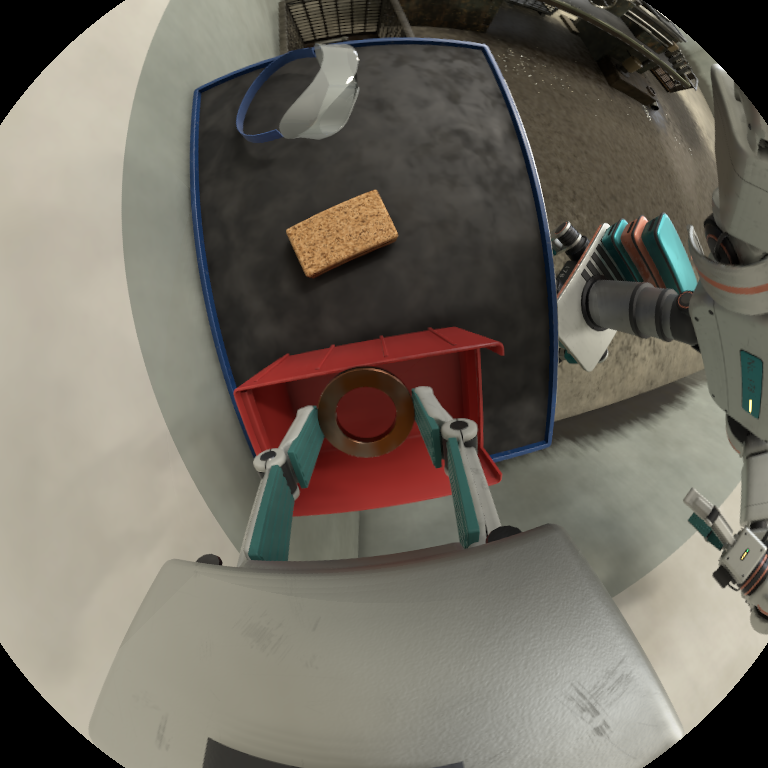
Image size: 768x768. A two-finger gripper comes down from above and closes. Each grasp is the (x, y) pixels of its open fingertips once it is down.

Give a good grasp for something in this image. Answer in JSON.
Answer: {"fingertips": [[328, 206], [357, 267]]}

